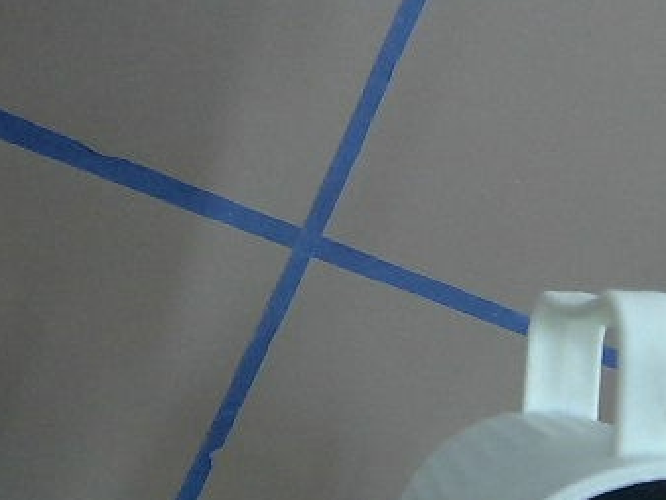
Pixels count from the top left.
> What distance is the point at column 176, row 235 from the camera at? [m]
0.374
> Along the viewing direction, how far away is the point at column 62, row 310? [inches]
14.4
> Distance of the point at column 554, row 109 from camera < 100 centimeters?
Yes.
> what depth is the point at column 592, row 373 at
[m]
0.189
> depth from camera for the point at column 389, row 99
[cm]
39.1
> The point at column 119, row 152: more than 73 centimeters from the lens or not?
No.
